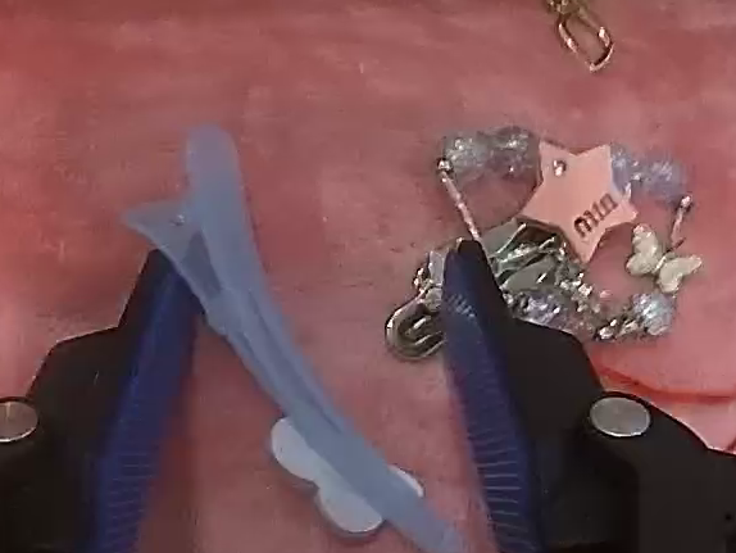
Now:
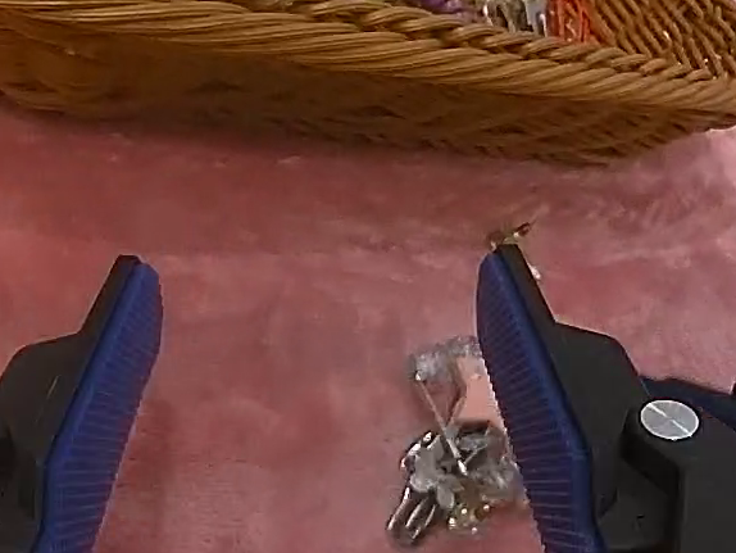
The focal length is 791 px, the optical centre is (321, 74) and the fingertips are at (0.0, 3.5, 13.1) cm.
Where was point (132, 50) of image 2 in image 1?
out of view
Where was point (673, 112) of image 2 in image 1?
out of view
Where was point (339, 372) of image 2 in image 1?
[336, 163]
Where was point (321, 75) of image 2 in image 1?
out of view
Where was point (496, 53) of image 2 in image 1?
out of view
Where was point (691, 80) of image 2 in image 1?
out of view
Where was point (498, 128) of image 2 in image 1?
out of view
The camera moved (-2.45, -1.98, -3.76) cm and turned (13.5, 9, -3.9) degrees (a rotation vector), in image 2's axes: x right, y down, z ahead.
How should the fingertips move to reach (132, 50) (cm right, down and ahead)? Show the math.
Same point in image 1: out of view, so can't triangulate
Depth by eye ≈ 15.6 cm
Right of the camera = (x - centre x) · depth / focal length = (132 - 321) · 15.6 / 791 = -3.7 cm
Down from the camera = (y - centre y) · depth / focal length = (50 - 74) · 15.6 / 791 = -0.5 cm
Offset = (right, down, depth) - fingertips = (-3.7, -0.5, 15.6) - (0.0, 3.5, 13.1) = (-3.7, -4.0, 2.5) cm
Between the fingers? no
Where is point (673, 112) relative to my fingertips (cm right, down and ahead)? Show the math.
Same point in image 1: out of view, so can't triangulate
Depth by eye ≈ 22.1 cm
Right of the camera ≈ 10.6 cm
Down from the camera ≈ 1.1 cm
Offset = (right, down, depth) - fingertips = (10.6, 1.1, 22.1) - (0.0, 3.5, 13.1) = (10.6, -2.4, 9.0) cm
Between the fingers? no
